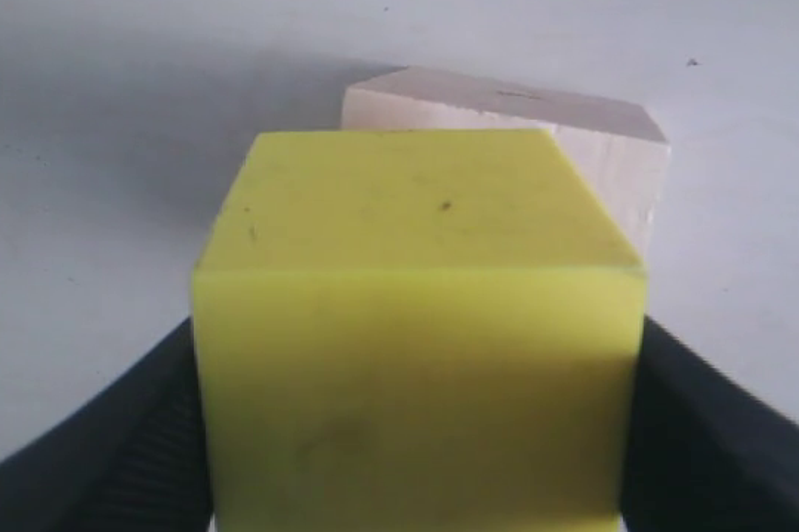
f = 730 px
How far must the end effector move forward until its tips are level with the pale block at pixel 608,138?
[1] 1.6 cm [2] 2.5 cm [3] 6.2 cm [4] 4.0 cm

3

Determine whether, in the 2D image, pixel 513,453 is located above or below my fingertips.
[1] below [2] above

1

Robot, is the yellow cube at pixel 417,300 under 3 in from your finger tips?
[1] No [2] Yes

2

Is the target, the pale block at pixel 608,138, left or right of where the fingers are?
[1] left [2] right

2

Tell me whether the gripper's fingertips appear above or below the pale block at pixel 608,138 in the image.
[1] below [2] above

1

